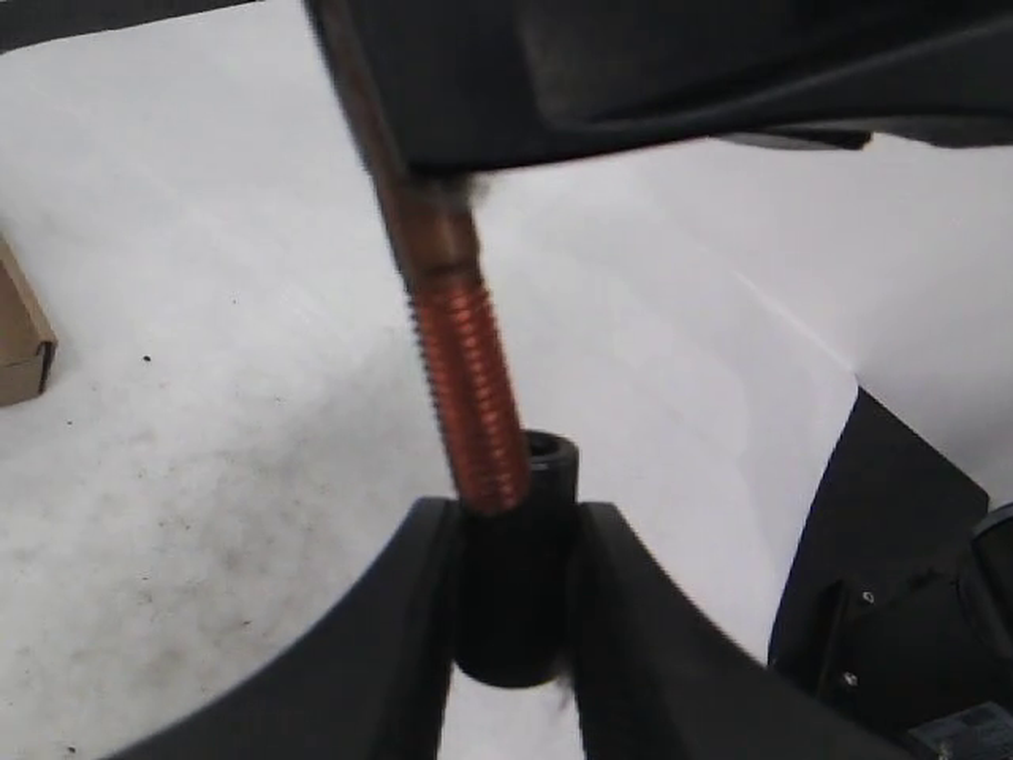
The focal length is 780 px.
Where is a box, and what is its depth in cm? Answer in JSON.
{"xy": [19, 341], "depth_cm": 35.6}
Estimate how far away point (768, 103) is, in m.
0.073
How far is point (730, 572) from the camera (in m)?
0.493
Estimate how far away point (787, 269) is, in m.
0.697
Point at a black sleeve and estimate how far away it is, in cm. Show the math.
Position in the image: (518, 623)
Opposite edges: (507, 688), (529, 431)
Size in the image = √((529 − 507)² + (688 − 431)²) = 258 px
True size ≈ 3.6 cm
Distance from the camera = focal length × true size / size in the image = 780 × 3.6 / 258 = 10.9 cm
